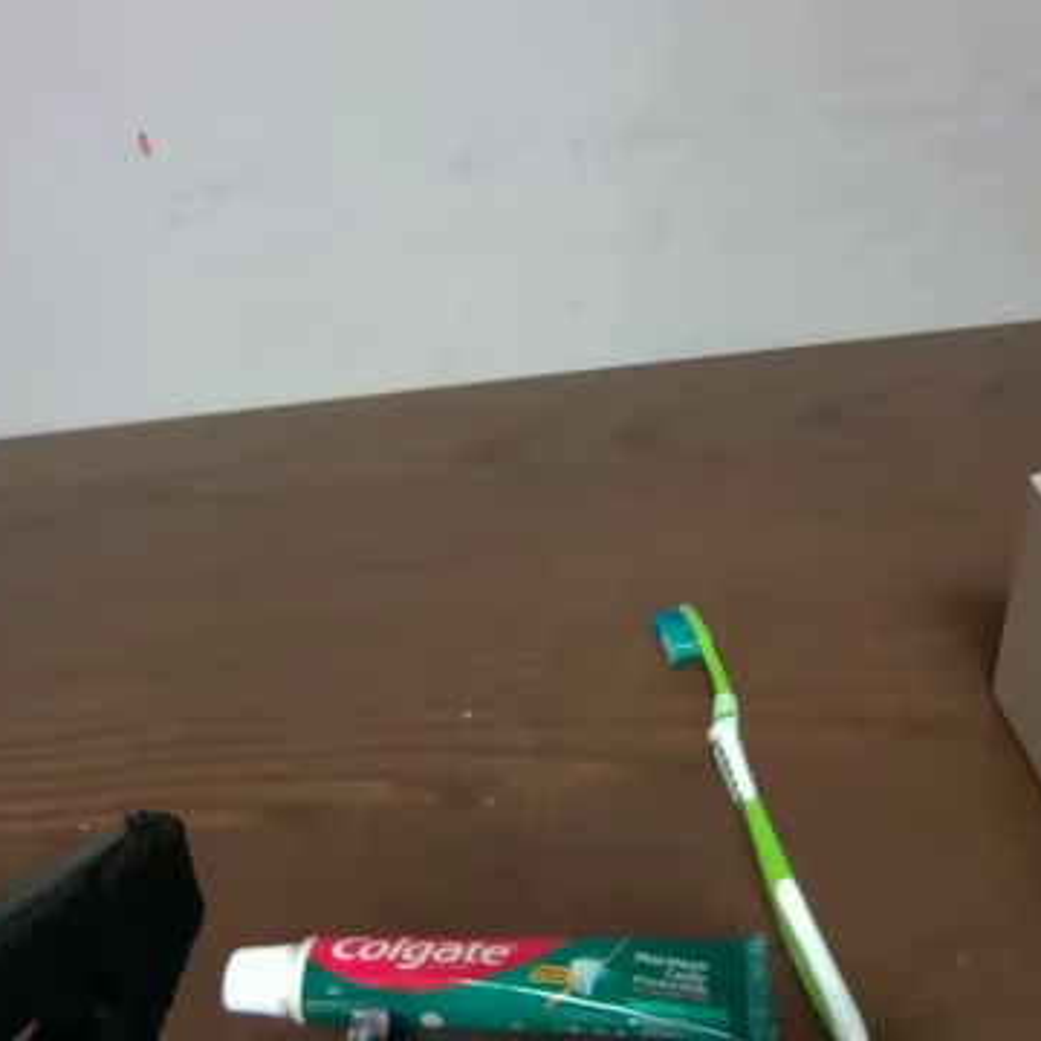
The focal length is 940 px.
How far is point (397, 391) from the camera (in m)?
0.62
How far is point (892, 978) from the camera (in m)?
0.26
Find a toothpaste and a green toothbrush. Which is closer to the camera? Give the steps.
Toothpaste: pixel (626, 984), depth ~ 24.3 cm
Green toothbrush: pixel (683, 634), depth ~ 37.5 cm
Comparison: 24.3 < 37.5
Answer: toothpaste
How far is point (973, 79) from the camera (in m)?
0.55
